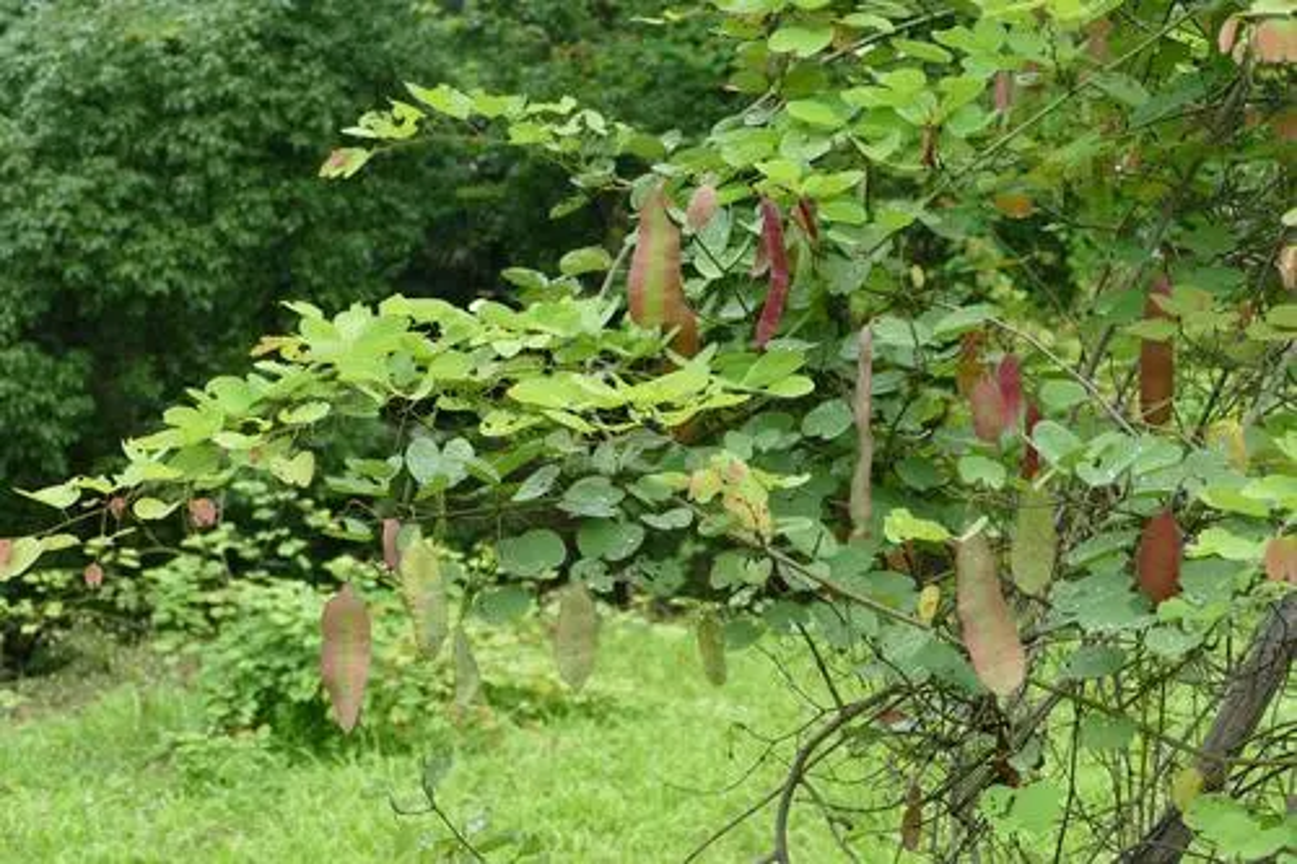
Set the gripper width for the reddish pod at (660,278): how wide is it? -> 0.06m.
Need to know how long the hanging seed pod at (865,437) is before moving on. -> 0.22m.
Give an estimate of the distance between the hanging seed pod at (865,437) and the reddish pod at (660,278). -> 0.27m.
